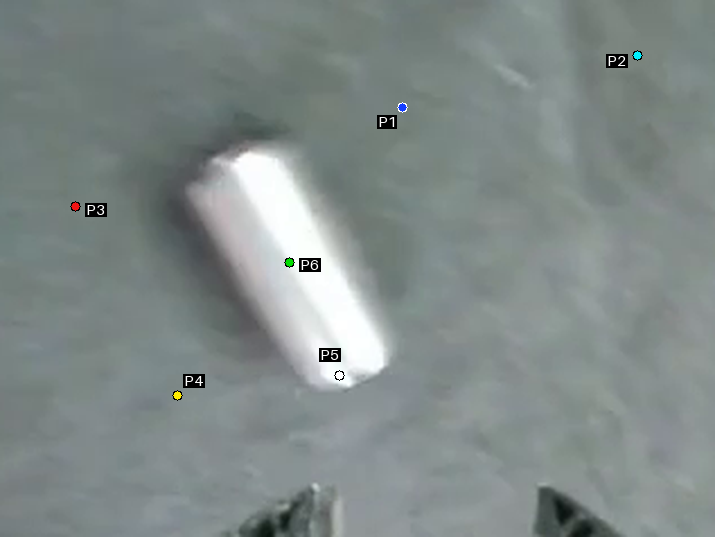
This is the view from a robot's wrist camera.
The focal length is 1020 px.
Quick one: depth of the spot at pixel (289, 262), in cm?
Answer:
17.8 cm
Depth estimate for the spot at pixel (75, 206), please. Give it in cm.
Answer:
17.4 cm
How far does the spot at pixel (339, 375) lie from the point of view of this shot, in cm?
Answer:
18.8 cm
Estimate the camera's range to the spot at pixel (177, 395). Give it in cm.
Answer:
18.7 cm
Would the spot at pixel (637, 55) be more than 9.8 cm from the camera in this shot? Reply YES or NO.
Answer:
YES
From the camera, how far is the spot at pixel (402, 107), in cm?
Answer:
17.4 cm
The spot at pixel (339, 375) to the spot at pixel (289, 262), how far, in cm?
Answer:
2.4 cm
